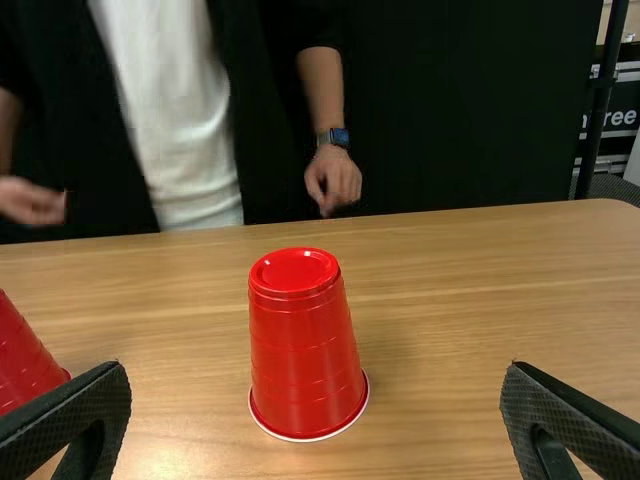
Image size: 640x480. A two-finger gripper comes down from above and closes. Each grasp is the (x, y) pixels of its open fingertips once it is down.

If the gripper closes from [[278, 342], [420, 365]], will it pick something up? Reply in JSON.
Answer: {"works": false, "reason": "slips"}

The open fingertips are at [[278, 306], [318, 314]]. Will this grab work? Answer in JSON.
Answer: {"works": false, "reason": "too_narrow"}

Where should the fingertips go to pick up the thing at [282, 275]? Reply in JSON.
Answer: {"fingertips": [[233, 321], [362, 304]]}

